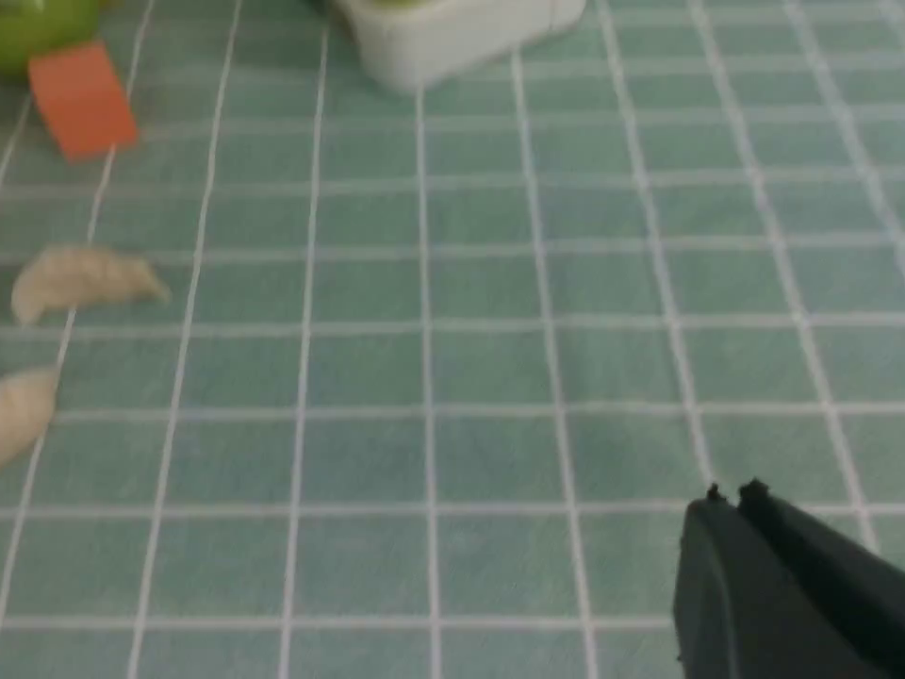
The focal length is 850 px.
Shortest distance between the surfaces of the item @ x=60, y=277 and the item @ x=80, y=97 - 8 cm
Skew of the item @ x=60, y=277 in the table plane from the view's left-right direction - 14 deg
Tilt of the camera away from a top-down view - 34 deg
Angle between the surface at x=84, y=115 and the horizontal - 86 deg
